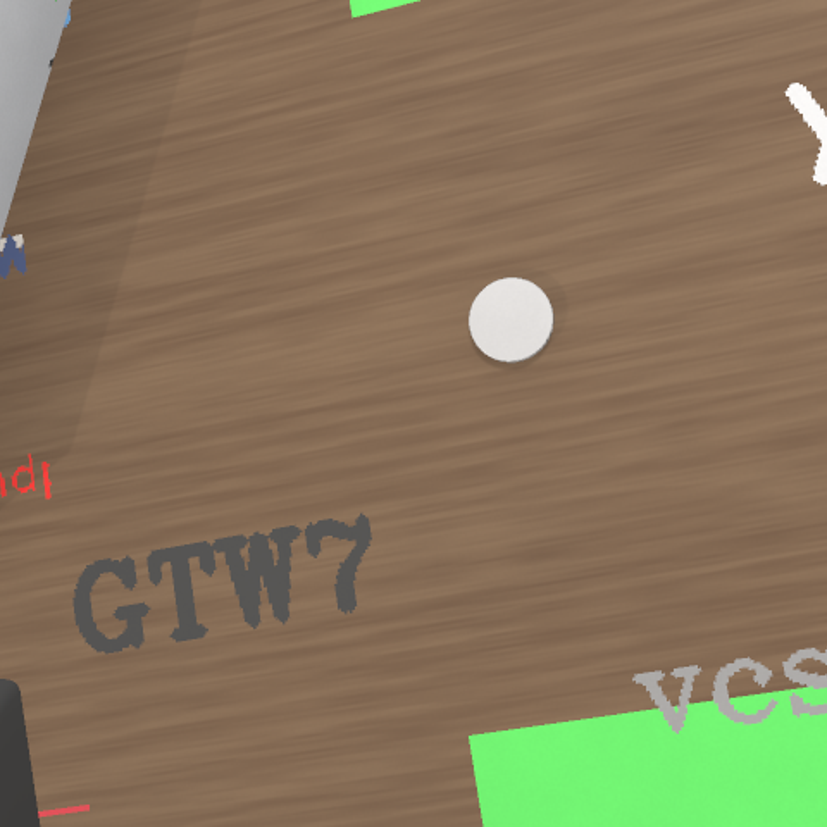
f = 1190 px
how do i move the hand so it points straight at the coin, left/right and up/down
In cm, please. Reply in plain English.
Answer:
Before approaching the coin, the arm must first move 0.2 cm to the right and 0.6 cm up.
How far do I need to slide sideways to line up with point (x=628, y=726)? In cm, please. Reply in plain English.
Answer:
Centering the tool tip on point (x=628, y=726) calls for a sideways translation of 2.9 cm to the right.
Robot, how far forward along the approach axis is the coin from your fingertips? In cm, please. Reply in plain English.
Answer:
The remaining forward travel before the fingers are even with the coin is 17.7 cm.
am I lined up on point (x=553, y=462) to within 1.1 cm
Return a boolean.
Answer:
false
